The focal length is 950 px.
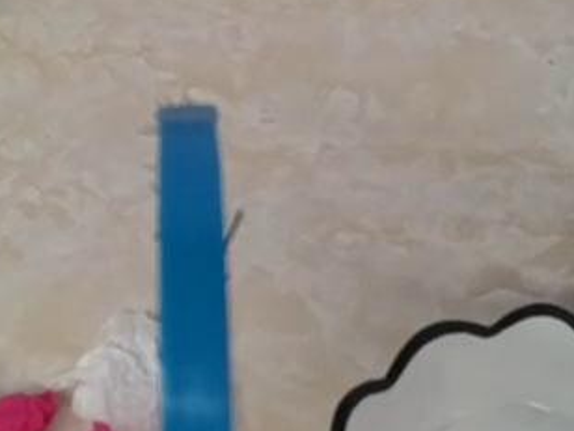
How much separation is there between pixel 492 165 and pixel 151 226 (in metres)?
0.136

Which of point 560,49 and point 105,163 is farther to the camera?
point 560,49

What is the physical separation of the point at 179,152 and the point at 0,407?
0.201 meters

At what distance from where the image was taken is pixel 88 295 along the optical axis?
33.1 centimetres

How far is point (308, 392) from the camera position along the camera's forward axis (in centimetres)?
31.6

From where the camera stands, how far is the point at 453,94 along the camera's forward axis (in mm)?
393

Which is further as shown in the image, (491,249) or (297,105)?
(297,105)

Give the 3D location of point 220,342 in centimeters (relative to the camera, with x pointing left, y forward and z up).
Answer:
(0.7, 10.3, -1.4)

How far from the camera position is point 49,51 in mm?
395

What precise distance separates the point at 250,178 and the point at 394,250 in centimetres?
6.1

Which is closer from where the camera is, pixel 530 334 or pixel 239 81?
pixel 530 334

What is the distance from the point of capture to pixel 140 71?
1.282ft

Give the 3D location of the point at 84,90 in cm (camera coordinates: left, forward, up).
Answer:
(8.3, 38.3, 5.2)

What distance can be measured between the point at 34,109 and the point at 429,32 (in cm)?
17.3

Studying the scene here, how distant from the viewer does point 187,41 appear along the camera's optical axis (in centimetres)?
40.2

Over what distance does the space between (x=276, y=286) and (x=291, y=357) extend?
0.092 ft

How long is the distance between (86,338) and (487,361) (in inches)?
5.28

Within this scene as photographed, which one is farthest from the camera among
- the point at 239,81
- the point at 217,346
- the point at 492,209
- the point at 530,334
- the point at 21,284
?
the point at 239,81

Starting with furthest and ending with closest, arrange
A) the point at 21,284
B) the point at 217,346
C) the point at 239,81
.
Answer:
the point at 239,81, the point at 21,284, the point at 217,346

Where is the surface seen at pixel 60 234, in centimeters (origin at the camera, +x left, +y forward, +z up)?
(8.3, 34.4, -0.7)

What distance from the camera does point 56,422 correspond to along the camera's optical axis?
0.304m

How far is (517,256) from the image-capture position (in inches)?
13.82

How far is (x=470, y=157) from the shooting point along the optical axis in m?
0.375
